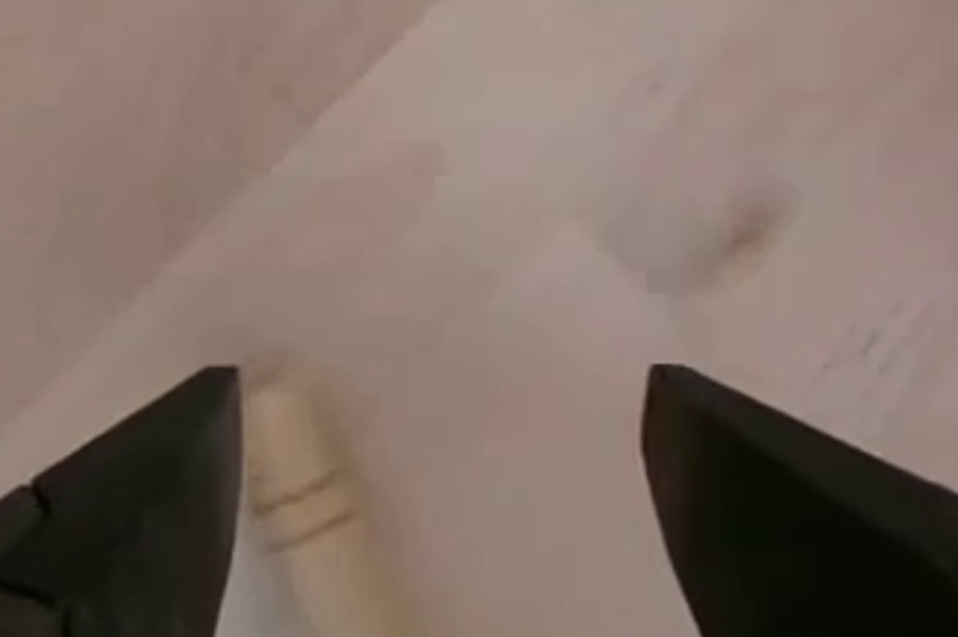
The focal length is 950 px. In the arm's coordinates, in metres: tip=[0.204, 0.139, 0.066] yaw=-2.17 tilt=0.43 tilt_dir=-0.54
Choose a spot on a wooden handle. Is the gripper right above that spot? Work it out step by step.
Wooden handle: pixel (304, 503)
Going straight down, the gripper lands at: (412, 363)
Offset right in the picture ≈ -0.020 m
Offset up in the picture ≈ -0.026 m
Picture right, in the arm's axes = (cos(yaw), sin(yaw)) = (cos(-2.17), sin(-2.17)) = (-0.564, -0.826)
Picture up, in the arm's axes = (-sin(yaw), cos(yaw)) = (0.826, -0.564)
Move = offset right × picture right + offset up × picture up = -0.020 × (-0.564, -0.826) + (-0.026) × (0.826, -0.564) = (-0.010, 0.031) m
Target = tip + move = (0.204, 0.139) + (-0.010, 0.031) = (0.194, 0.170) m
Distance to move = √((-0.010)² + 0.031²) = 0.033 m
Lined up (within 0.02 m)? 0.033 ≥ 0.02, so no
